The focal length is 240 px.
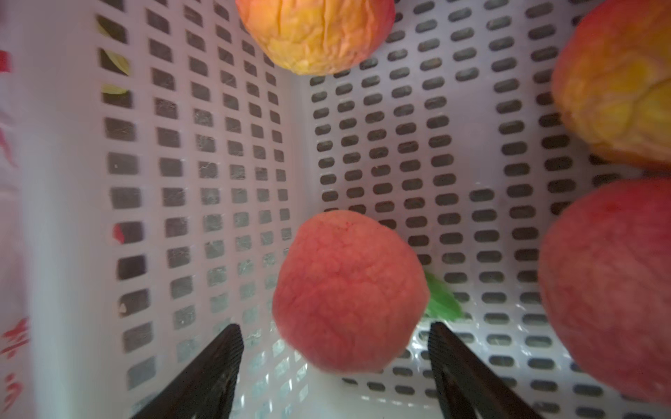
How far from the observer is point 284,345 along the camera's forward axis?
12.3 cm

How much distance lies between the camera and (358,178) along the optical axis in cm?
13.8

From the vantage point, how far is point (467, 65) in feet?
0.39

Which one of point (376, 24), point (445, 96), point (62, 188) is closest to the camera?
point (62, 188)

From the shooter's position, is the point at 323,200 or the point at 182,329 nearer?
the point at 182,329

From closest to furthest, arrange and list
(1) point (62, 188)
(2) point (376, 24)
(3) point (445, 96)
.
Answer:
(1) point (62, 188) < (2) point (376, 24) < (3) point (445, 96)

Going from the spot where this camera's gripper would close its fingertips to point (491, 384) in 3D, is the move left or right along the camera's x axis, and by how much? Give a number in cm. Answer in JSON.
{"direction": "right", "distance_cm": 4.4}

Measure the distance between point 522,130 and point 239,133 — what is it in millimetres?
135

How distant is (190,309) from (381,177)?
0.348ft

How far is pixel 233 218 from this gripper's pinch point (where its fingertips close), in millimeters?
65

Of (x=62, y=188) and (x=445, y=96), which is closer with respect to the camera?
(x=62, y=188)

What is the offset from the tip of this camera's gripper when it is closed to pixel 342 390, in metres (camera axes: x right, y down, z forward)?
(0.006, 0.056, 0.050)

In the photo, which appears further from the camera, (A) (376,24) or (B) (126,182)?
(A) (376,24)

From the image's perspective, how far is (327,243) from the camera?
8.7 cm

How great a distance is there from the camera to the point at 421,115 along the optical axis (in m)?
0.13

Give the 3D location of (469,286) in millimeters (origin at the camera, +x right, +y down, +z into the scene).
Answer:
(71, 39, 120)

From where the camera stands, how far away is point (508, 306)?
0.12 meters

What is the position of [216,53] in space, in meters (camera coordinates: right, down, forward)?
(-0.053, -0.065, 0.108)

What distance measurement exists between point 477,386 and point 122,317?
0.347 ft

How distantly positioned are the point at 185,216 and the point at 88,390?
0.05 metres

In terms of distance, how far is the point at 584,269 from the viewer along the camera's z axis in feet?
0.24

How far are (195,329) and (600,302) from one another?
13.1 centimetres

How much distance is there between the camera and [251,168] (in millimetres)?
117

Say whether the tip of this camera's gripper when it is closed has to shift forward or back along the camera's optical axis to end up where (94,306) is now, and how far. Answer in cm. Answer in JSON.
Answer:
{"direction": "back", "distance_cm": 2.8}

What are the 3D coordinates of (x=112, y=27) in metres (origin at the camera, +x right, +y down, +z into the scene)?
(-0.072, -0.054, 0.077)

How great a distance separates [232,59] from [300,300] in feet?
0.36

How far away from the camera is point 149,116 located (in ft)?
0.27
